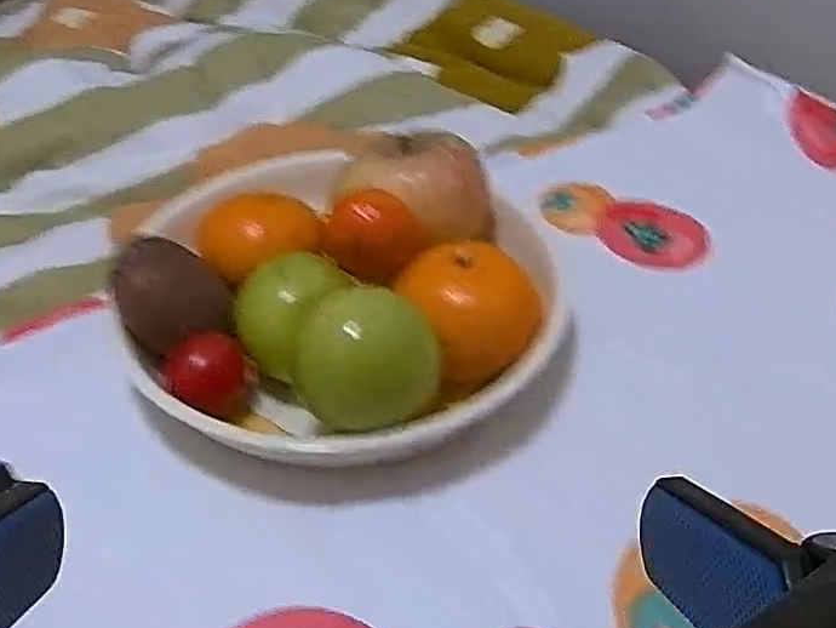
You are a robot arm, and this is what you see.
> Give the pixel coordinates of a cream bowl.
(348, 445)
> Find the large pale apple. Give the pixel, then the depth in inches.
(425, 177), 15.4 in
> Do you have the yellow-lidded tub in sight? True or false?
False.
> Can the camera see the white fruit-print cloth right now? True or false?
True.
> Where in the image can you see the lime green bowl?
I can't spot any lime green bowl.
